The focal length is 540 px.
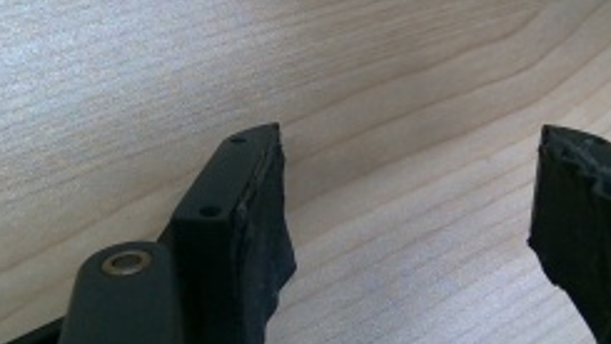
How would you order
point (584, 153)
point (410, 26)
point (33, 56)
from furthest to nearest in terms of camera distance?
point (410, 26) > point (33, 56) > point (584, 153)

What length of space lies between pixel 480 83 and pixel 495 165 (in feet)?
0.070

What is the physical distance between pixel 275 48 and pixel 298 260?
4.7cm

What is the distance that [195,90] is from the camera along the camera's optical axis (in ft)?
0.376

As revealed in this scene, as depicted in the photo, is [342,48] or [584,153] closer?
[584,153]

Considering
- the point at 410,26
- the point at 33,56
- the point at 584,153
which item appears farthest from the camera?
the point at 410,26

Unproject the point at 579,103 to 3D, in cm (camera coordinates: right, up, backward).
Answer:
(7.5, 1.9, -14.1)

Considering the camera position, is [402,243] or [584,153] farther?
[402,243]

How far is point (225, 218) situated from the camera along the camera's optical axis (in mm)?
73

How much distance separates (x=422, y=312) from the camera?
0.130 meters

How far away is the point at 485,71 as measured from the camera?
133 mm

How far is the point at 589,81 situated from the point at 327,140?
3.06 inches

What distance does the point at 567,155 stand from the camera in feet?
0.285

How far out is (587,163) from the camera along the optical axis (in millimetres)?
83

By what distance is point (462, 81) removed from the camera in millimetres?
131

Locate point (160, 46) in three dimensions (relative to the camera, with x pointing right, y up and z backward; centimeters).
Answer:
(-2.9, 2.6, -11.2)

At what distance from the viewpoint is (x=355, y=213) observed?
0.409 ft

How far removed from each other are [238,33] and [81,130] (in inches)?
1.45

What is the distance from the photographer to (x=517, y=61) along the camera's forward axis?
0.135m

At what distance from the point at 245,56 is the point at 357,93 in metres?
0.027

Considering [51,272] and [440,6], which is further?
[440,6]

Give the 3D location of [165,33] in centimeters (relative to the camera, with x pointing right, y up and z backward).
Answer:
(-2.8, 2.8, -11.3)
